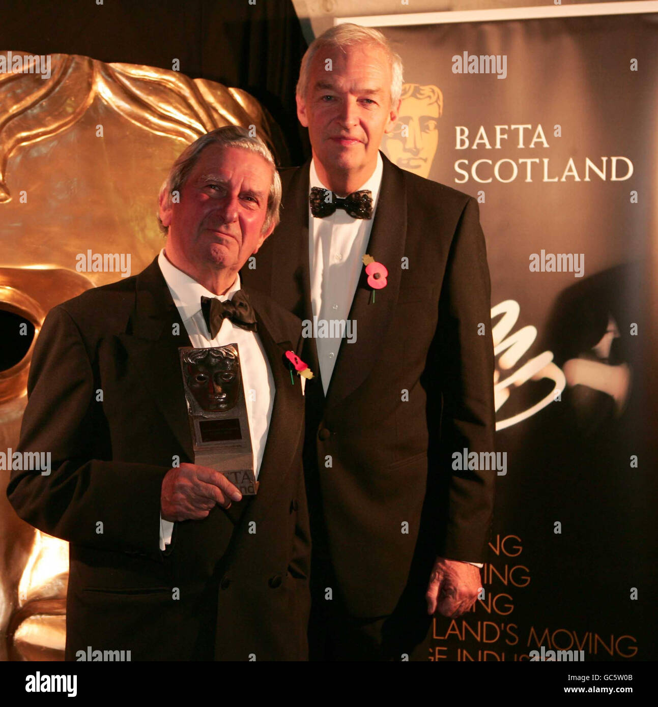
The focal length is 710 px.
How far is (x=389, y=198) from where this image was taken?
6.97ft

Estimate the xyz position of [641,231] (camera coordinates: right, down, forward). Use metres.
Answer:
(1.08, -0.42, 2.45)

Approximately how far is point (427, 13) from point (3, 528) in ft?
7.66

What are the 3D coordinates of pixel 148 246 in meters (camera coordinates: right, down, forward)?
(-0.64, -0.38, 2.52)

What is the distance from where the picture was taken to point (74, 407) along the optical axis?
1770 mm

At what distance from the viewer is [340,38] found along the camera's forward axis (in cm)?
205

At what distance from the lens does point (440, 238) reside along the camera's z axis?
2076 mm

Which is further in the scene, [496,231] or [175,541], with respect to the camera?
[496,231]

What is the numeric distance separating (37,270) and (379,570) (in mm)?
1532

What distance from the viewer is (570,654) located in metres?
2.42

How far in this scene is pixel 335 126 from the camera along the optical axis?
80.8 inches

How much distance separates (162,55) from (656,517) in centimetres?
236

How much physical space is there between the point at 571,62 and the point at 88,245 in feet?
5.90

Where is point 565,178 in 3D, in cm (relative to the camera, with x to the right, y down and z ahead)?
(83, -61, 248)

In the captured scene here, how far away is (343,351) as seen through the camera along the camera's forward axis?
2014mm

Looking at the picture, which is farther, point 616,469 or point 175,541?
point 616,469

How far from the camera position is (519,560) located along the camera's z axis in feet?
8.11

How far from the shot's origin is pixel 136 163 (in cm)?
251

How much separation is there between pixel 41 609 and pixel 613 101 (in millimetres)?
2643

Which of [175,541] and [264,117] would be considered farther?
[264,117]

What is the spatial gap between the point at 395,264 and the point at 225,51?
1097 mm
